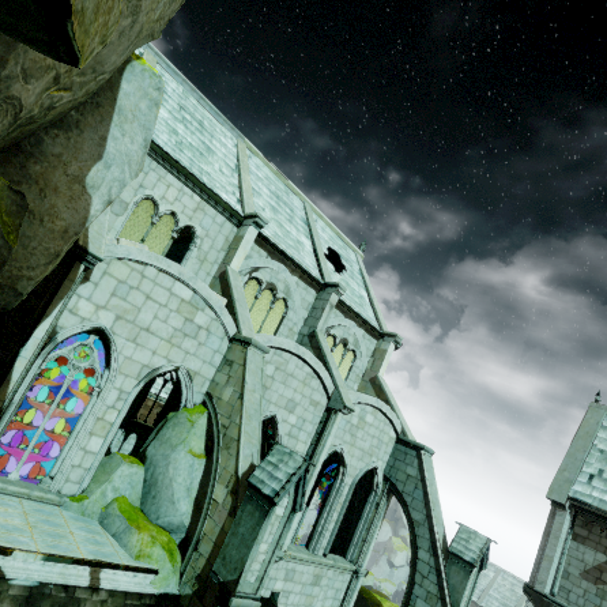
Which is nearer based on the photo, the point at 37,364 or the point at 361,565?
the point at 37,364

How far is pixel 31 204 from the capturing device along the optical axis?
6551 mm

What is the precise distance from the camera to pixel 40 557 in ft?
28.4

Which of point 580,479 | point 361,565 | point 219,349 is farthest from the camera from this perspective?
point 580,479

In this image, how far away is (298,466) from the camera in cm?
1076

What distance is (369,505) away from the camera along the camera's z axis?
2142cm

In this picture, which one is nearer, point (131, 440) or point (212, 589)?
point (212, 589)

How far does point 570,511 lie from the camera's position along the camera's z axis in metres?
21.4

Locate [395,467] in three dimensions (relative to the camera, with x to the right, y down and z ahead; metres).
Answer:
(4.28, 7.88, 21.61)

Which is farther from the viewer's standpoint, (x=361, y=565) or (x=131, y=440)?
(x=131, y=440)

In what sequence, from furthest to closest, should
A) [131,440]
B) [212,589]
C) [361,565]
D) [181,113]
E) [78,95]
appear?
[131,440] → [361,565] → [181,113] → [212,589] → [78,95]

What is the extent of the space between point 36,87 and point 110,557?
33.3ft

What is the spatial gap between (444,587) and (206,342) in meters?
13.8

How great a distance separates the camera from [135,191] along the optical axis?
598 inches

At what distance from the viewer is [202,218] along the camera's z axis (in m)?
17.2

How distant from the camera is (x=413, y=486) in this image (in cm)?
2069

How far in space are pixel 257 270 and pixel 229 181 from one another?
13.9 ft

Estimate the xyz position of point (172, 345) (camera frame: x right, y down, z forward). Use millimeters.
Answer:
(-4137, 1293, 13189)

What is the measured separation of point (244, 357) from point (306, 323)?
812 cm

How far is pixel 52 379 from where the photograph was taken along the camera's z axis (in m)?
25.0

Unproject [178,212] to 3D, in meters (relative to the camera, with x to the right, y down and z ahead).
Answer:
(-4.89, -3.52, 16.44)

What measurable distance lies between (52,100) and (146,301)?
7455mm

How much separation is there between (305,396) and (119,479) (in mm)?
7831
